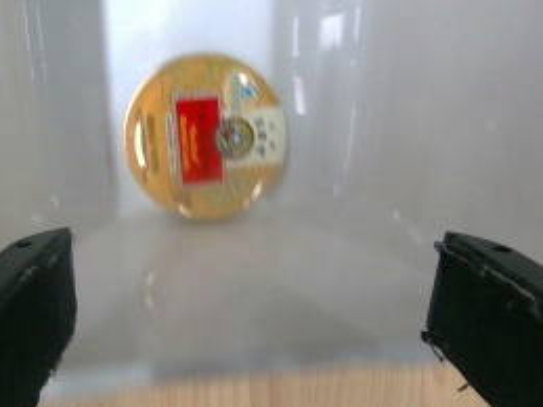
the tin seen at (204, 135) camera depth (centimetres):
19.9
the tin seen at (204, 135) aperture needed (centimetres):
7.0
